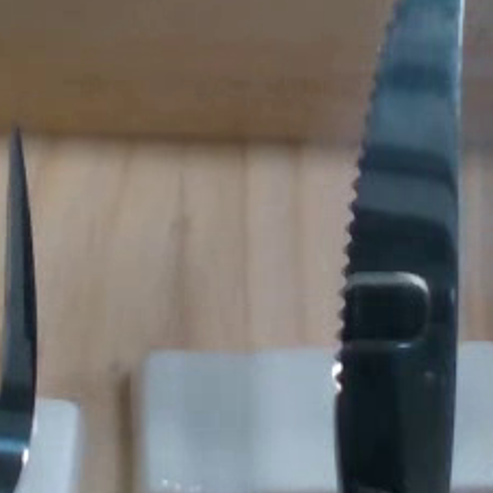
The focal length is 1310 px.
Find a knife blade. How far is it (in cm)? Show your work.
Location: (398, 342)
Edges: (345, 263), (456, 267)
Apparent span = √((456 - 345)² + (267 - 263)²) = 111 px
Real span ≈ 1.4 cm
Depth = focal length · real span / apparent span = 1310 · 1.4 / 111 = 16.5 cm
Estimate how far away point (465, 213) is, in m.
0.288
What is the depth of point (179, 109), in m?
0.276
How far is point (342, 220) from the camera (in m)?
0.286
